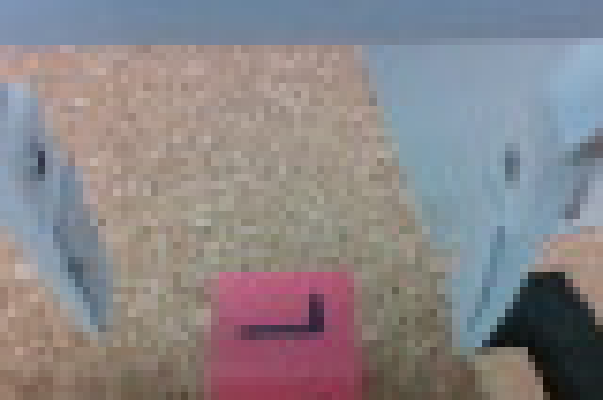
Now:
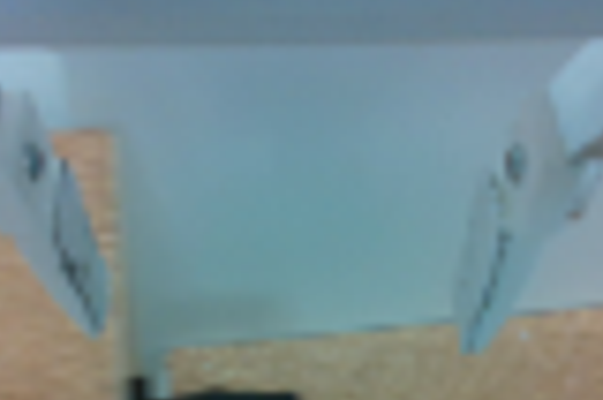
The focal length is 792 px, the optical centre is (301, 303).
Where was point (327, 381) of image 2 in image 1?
hidden
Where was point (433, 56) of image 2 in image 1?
out of view
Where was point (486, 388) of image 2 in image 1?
out of view
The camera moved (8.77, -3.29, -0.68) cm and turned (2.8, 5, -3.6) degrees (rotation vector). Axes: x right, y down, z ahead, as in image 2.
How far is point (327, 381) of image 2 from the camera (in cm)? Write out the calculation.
In image 1: hidden, so can't triangulate
Depth ≈ 55.4 cm
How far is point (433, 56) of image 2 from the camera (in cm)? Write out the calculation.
In image 1: out of view, so can't triangulate
Depth ≈ 42.7 cm
